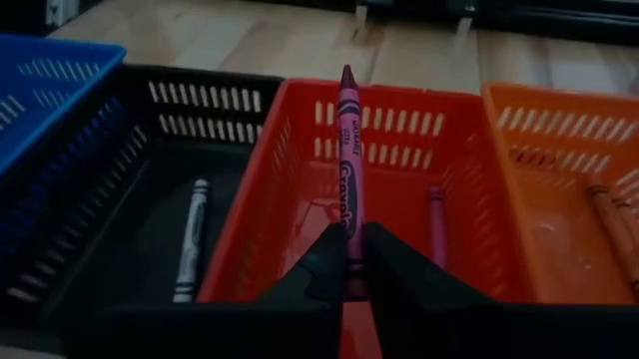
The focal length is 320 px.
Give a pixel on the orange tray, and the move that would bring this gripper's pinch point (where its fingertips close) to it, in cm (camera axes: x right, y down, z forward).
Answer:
(559, 189), offset (14.0, -1.3, 9.5)

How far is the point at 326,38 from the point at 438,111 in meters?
0.189

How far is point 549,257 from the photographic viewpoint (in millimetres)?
174

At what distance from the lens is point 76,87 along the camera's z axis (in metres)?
0.230

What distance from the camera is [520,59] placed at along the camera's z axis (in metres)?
0.304

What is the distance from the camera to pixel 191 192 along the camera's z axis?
0.203m

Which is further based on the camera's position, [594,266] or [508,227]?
[594,266]

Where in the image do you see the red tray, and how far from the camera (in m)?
[299,189], 0.202 m

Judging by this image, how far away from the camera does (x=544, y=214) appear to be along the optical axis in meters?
0.192

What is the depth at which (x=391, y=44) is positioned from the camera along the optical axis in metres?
0.320

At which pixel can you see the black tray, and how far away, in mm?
(131, 199), 199 mm

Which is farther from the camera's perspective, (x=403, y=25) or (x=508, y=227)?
(x=403, y=25)

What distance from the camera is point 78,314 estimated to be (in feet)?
0.507

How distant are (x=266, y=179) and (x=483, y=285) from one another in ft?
0.355

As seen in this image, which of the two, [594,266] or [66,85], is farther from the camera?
[66,85]

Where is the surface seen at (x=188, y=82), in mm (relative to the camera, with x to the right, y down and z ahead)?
(-84, -62, 200)

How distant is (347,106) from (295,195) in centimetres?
9.1

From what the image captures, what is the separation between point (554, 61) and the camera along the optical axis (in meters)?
0.302

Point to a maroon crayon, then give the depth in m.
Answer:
(348, 150), 0.112 m

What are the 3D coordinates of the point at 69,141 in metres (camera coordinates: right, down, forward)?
(-0.137, -0.022, 0.173)

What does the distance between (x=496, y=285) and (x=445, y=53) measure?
252 millimetres
